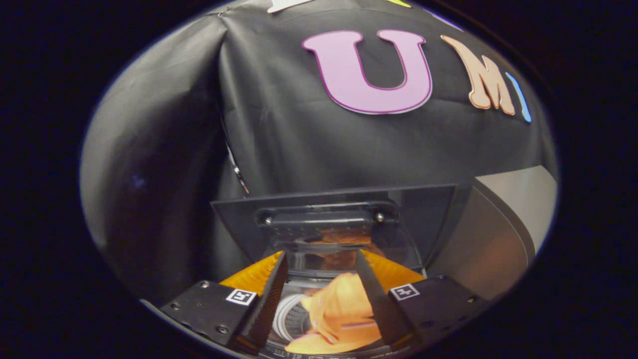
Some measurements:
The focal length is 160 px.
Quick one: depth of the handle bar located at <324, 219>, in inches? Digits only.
6.8
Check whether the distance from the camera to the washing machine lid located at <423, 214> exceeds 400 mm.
No.
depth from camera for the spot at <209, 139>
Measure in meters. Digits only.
0.292
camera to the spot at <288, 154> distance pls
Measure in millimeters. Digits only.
413
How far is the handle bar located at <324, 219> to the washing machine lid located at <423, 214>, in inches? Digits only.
4.9
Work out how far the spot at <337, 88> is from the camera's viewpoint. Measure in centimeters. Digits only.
31.6
